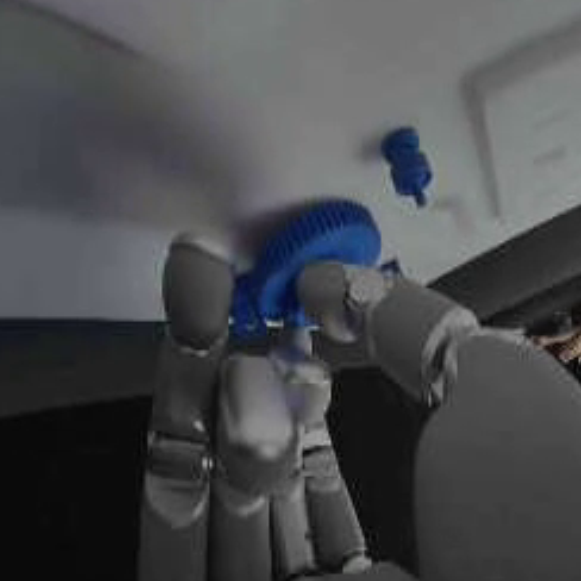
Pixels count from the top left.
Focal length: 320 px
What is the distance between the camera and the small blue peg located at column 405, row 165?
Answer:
10 cm
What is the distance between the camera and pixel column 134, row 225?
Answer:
11 cm
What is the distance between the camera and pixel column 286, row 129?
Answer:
9 cm
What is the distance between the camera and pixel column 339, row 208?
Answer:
13 cm
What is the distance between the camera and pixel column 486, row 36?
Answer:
7 cm
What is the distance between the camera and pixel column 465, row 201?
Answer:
15 cm
